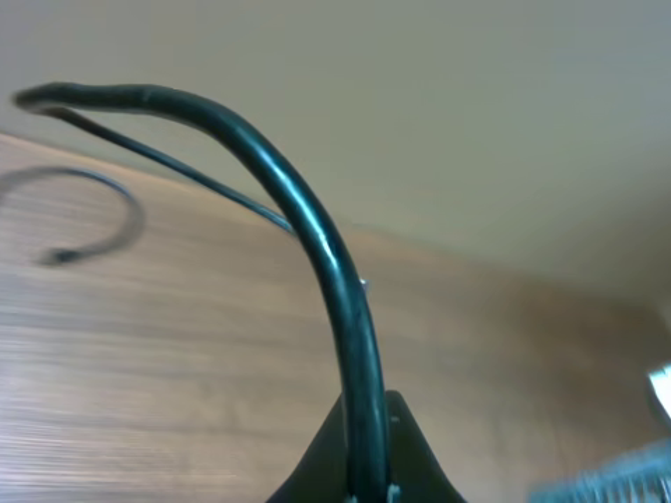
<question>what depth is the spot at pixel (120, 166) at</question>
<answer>It's roughly 607 mm from the lens.</answer>
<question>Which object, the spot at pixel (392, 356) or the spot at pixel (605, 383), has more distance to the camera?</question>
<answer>The spot at pixel (605, 383), I'd say.</answer>
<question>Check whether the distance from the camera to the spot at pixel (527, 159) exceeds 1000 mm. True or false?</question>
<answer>False.</answer>
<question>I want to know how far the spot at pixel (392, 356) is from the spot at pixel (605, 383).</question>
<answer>The distance is about 410 mm.</answer>
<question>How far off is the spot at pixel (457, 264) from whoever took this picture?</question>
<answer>Close to 759 mm.</answer>
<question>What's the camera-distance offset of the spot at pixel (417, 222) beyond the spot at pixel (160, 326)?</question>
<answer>The gap is 222 mm.</answer>
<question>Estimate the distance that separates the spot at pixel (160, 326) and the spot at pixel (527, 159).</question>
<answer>Roughly 518 mm in a straight line.</answer>
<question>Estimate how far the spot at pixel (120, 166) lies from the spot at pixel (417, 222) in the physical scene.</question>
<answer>roughly 422 mm</answer>
